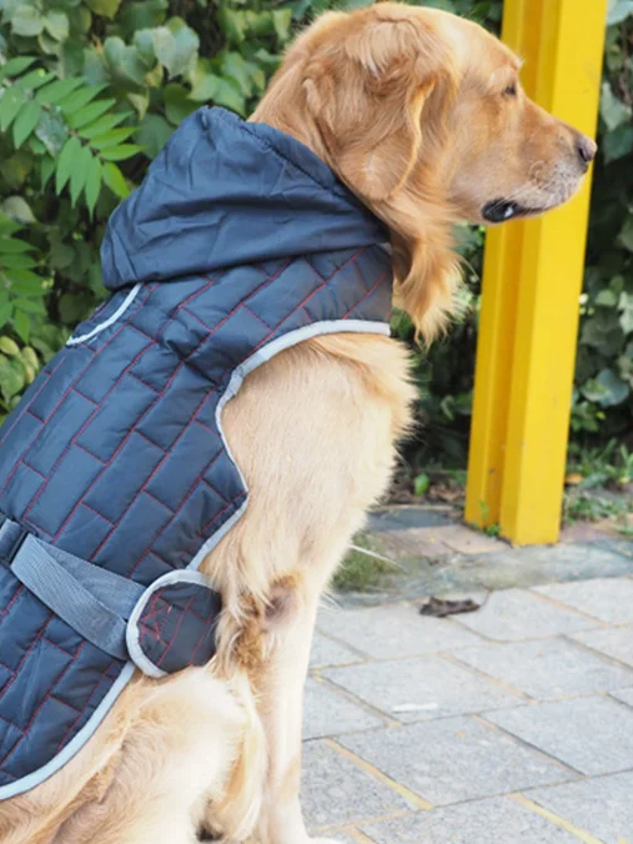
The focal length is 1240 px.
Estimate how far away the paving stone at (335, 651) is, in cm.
378.5
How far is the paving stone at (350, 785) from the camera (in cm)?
293.0
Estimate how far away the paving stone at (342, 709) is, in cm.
334.2
